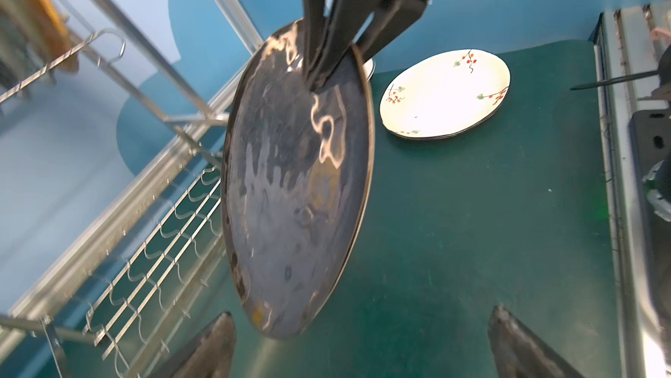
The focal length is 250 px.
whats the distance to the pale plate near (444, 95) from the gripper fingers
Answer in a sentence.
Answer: The pale plate near (444, 95) sits 376 millimetres from the gripper's fingertips.
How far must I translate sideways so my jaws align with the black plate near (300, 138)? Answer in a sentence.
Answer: I need to move sideways to line up with the black plate near (300, 138), and the move is 36 millimetres left.
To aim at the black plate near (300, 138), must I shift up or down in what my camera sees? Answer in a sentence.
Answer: The gripper, to aim squarely at the black plate near (300, 138), must move in the image up.
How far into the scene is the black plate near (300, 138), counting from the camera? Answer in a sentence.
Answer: Seen from the camera, the black plate near (300, 138) lies at a depth of 165 millimetres.
